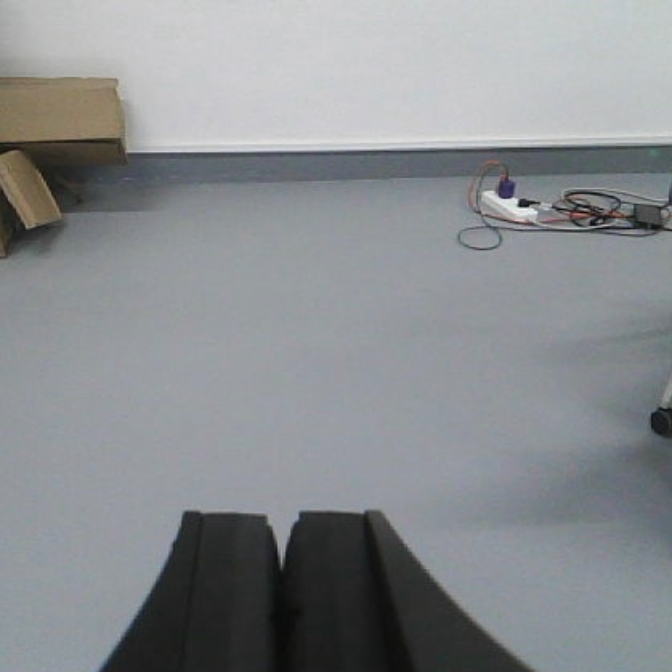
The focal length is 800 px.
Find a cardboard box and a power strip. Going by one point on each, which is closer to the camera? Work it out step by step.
Cardboard box: at (66, 121), depth ≈ 232.3 cm
Power strip: at (494, 207), depth ≈ 257.3 cm
Depths: 232.3 < 257.3
Closer: cardboard box
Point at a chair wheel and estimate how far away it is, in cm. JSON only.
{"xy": [664, 421], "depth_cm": 161.2}
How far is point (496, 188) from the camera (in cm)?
271.9
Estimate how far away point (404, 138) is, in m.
2.760
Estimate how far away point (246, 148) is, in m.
2.712
